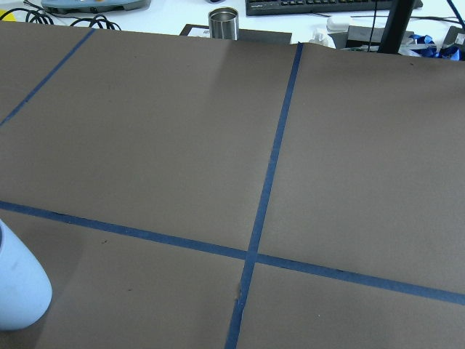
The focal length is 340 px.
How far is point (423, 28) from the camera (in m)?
0.782
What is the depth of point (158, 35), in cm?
62.8
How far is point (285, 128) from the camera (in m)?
0.461
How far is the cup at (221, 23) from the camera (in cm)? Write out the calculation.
Real size ≈ 5.5 cm
Edge pixels: (208, 23), (237, 23)
Size in pixels = 237 − 208 = 29 px
Depth = focal length × real size / size in pixels = 340 × 5.5 / 29 = 64.5 cm
